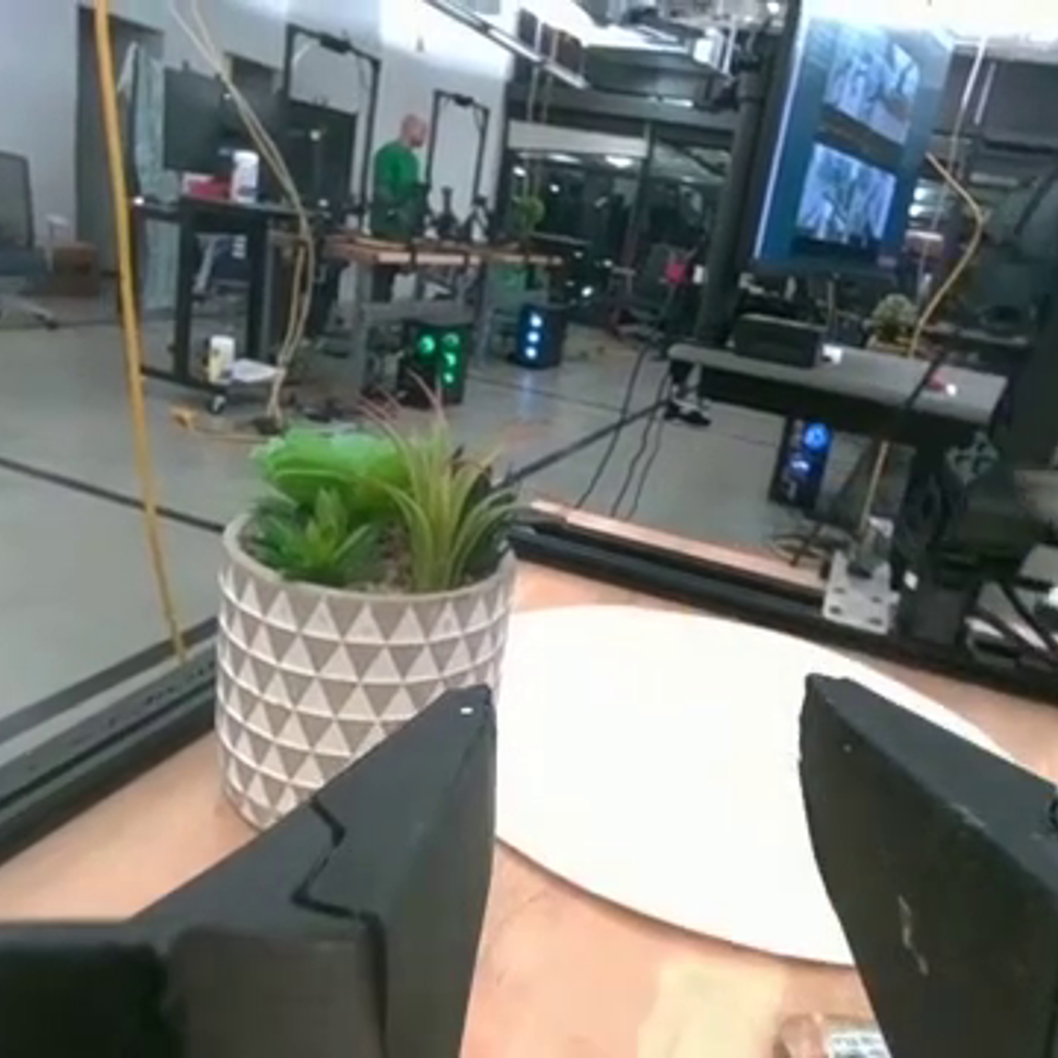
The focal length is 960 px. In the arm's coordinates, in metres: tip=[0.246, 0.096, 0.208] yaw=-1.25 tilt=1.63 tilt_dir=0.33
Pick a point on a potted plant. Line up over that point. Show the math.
Potted plant: at (371, 571)
Where the gripper would land: below the picture
Error right in the picture ≈ -0.076 m
Error up in the picture ≈ 0.290 m
Picture right, in the arm's axes = (cos(yaw), sin(yaw)) = (cos(-1.25), sin(-1.25)) = (0.315, -0.949)
Picture up, in the arm's axes = (-sin(yaw), cos(yaw)) = (0.949, 0.315)
Move = error right × picture right + error up × picture up = -0.076 × (0.315, -0.949) + 0.290 × (0.949, 0.315) = (0.251, 0.163) m
New position = tip + move = (0.246, 0.096) + (0.251, 0.163) = (0.497, 0.259) m
Distance to move = √(0.251² + 0.163²) = 0.299 m
Lined up to begin with (within 0.02 m)? 0.299 ≥ 0.02, so no
